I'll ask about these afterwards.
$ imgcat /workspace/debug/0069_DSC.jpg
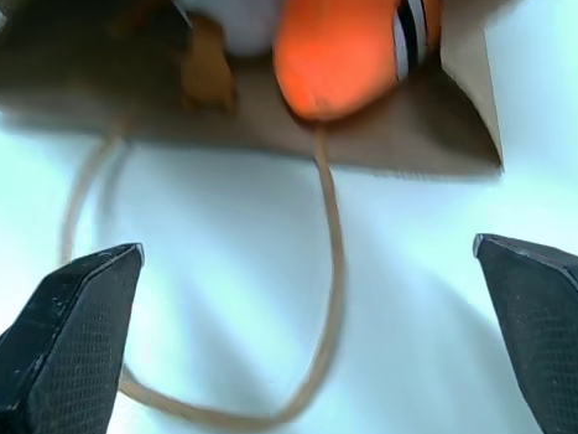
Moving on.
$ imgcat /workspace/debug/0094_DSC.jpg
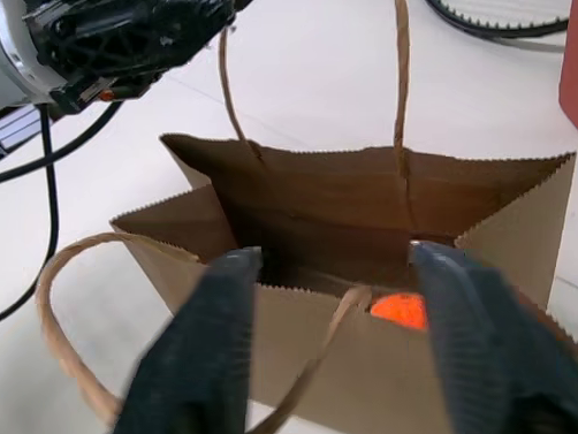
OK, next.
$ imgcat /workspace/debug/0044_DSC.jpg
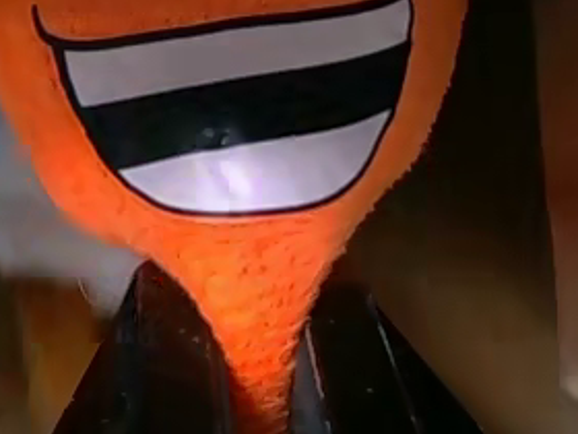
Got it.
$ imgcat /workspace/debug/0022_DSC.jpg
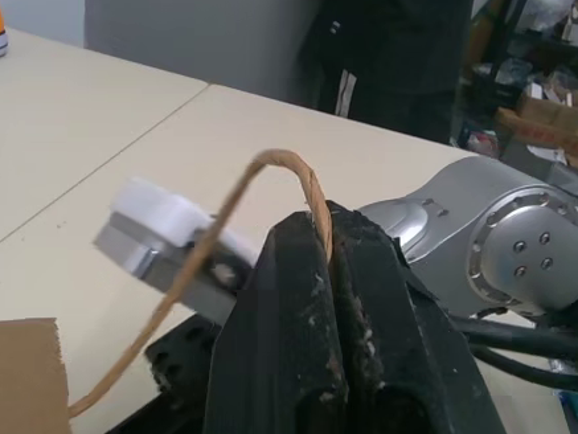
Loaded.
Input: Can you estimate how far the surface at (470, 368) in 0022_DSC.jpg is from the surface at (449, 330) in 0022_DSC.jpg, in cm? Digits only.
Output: 0.6
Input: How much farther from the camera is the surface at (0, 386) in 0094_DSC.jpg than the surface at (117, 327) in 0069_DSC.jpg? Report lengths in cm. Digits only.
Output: 25.9
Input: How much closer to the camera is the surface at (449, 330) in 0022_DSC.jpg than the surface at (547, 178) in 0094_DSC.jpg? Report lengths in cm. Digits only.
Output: 9.3
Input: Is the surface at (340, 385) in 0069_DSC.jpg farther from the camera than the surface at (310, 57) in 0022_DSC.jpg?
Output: nope
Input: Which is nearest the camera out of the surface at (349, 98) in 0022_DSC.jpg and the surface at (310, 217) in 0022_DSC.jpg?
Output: surface at (310, 217) in 0022_DSC.jpg
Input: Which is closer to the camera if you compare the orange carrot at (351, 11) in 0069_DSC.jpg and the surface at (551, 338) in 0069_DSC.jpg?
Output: surface at (551, 338) in 0069_DSC.jpg
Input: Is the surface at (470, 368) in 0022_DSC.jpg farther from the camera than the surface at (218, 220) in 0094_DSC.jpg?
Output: nope
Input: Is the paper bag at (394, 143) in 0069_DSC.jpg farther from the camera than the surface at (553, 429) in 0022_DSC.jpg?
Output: nope
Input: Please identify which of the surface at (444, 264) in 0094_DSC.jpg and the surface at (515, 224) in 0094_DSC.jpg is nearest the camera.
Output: surface at (444, 264) in 0094_DSC.jpg
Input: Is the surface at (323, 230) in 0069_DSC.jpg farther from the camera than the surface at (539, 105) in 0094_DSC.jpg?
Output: nope
